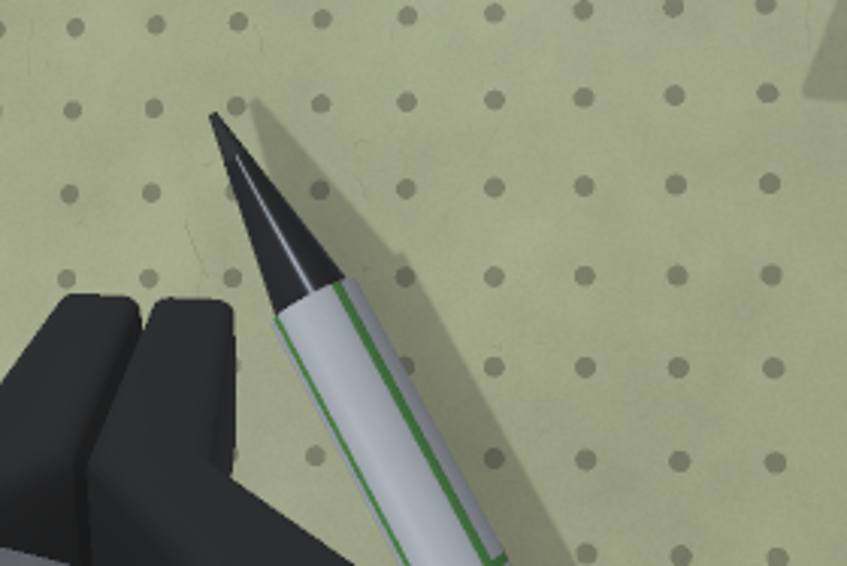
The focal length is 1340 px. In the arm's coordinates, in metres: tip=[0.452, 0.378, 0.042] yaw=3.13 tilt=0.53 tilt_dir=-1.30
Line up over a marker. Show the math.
Marker: at (403, 473)
Where the gripper would land: (347, 382)
Gap right in the picture ≈ 0.011 m
Gap up in the picture ≈ -0.017 m
Picture right, in the arm's axes = (cos(yaw), sin(yaw)) = (cos(3.13), sin(3.13)) = (-1.000, 0.012)
Picture up, in the arm's axes = (-sin(yaw), cos(yaw)) = (-0.012, -1.000)
Move = gap right · picture right + gap up · picture up = 0.011 · (-1.000, 0.012) + (-0.017) · (-0.012, -1.000) = (-0.011, 0.017) m
Goal = tip + move = (0.452, 0.378) + (-0.011, 0.017) = (0.441, 0.395) m
Distance to move = √((-0.011)² + 0.017²) = 0.02025 m
Already lined up (within 0.02 m)? 0.02025 ≥ 0.02, so no
